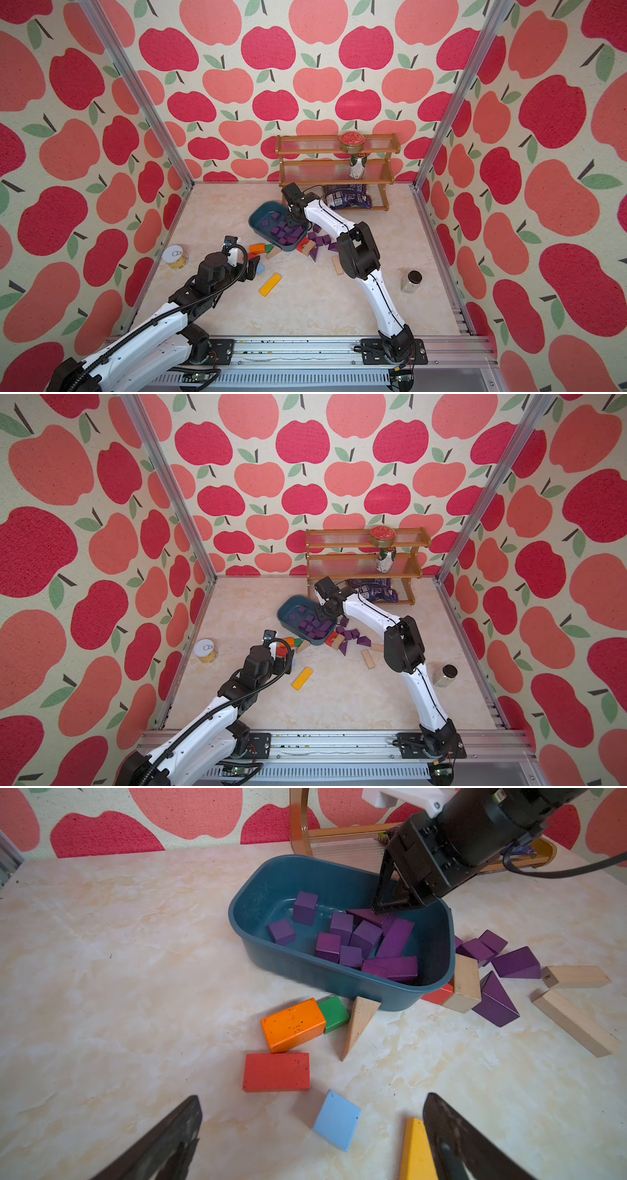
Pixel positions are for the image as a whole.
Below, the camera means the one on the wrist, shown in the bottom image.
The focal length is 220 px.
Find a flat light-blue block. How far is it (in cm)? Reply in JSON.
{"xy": [337, 1120], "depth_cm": 17.0}
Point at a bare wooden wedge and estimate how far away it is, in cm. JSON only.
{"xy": [358, 1022], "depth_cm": 21.5}
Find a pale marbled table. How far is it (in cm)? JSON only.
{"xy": [119, 992], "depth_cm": 25.1}
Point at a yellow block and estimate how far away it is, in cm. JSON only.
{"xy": [415, 1152], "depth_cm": 17.3}
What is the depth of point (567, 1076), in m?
0.229
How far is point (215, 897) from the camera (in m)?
0.349
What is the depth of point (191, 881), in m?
0.368
